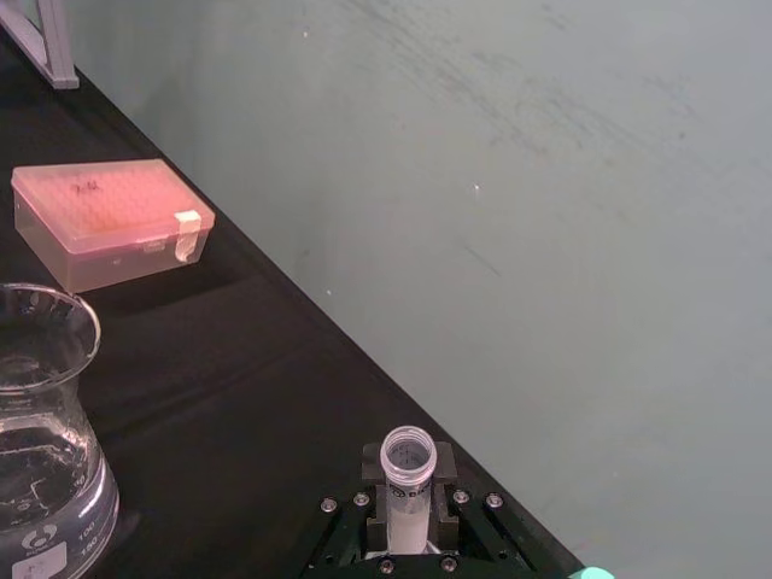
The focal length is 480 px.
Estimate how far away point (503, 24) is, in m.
0.62
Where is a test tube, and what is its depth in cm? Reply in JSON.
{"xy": [408, 451], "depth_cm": 14.8}
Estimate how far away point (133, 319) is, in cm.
35.7
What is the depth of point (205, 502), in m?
0.29
